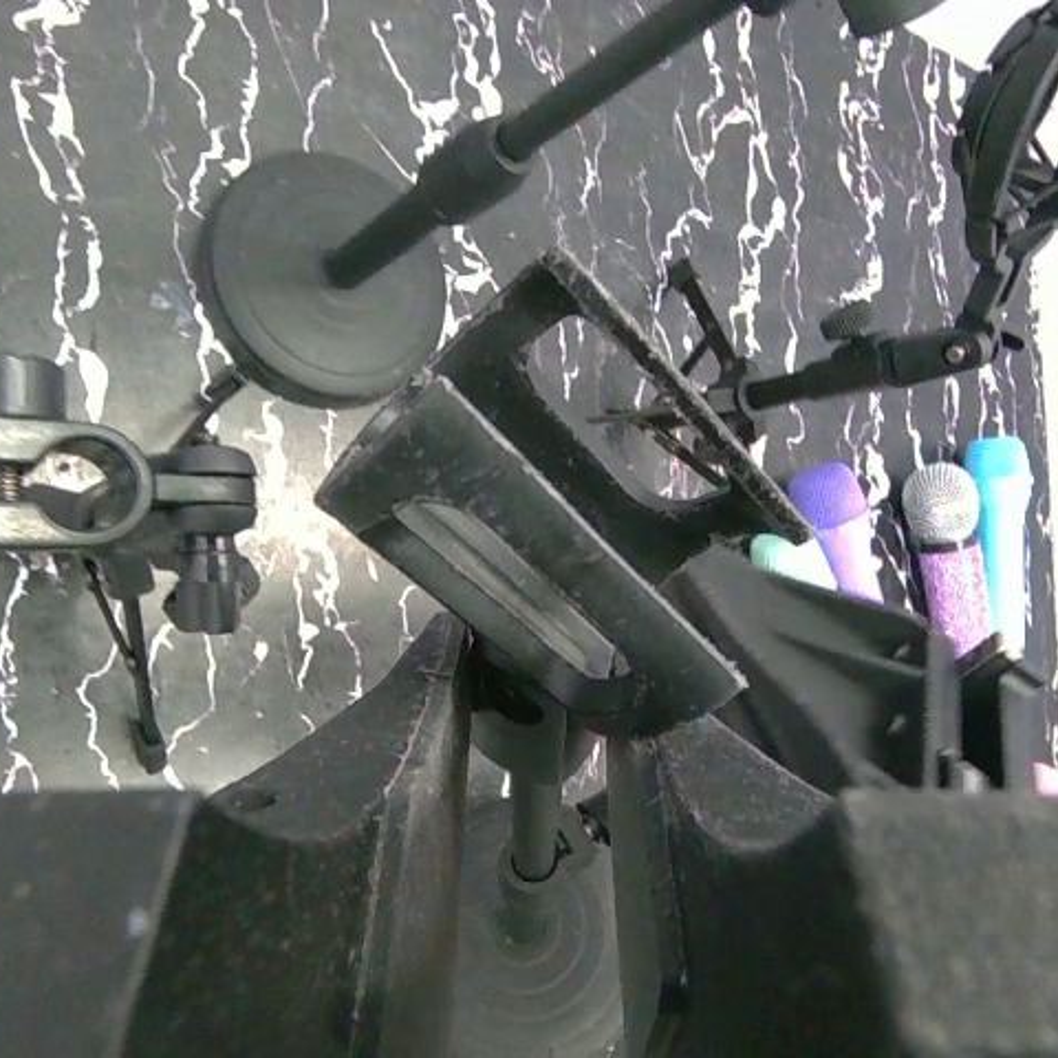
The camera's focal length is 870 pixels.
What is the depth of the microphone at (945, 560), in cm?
58.5
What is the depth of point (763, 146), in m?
0.56
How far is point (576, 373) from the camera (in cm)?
45.9
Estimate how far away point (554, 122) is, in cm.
24.0
